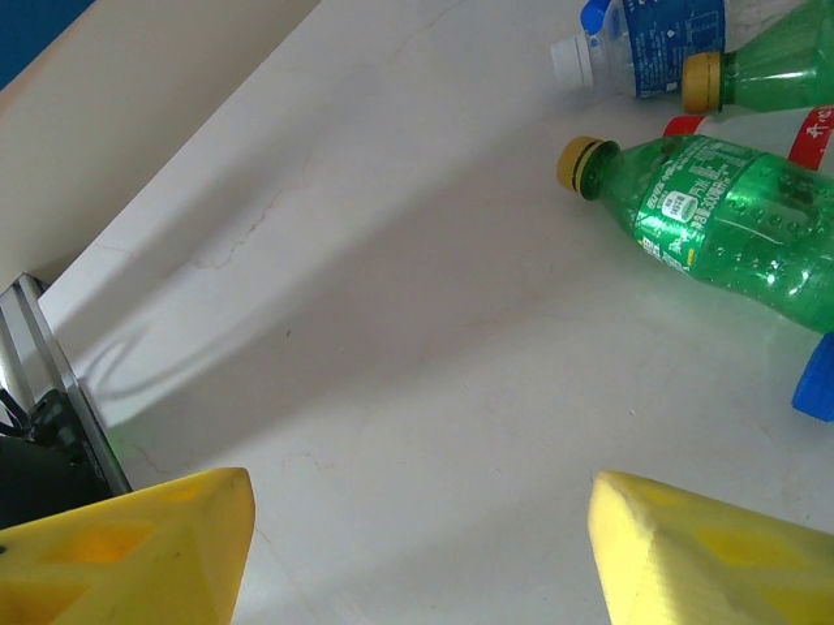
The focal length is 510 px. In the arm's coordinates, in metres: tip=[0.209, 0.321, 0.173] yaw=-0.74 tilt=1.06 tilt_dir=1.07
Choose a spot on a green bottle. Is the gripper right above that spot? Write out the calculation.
Green bottle: pixel (729, 215)
Going straight down, the gripper lands at: (564, 569)
Offset right in the image ≈ 0.092 m
Offset up in the image ≈ 0.122 m
Image right, in the arm's axes = (cos(yaw), sin(yaw)) = (cos(-0.74), sin(-0.74)) = (0.738, -0.674)
Image up, in the arm's axes = (-sin(yaw), cos(yaw)) = (0.674, 0.738)
Move = offset right × image right + offset up × image up = 0.092 × (0.738, -0.674) + 0.122 × (0.674, 0.738) = (0.150, 0.028) m
Goal = tip + move = (0.209, 0.321) + (0.150, 0.028) = (0.359, 0.349) m
Distance to move = √(0.150² + 0.028²) = 0.153 m
Lined up (within 0.02 m)? 0.153 ≥ 0.02, so no
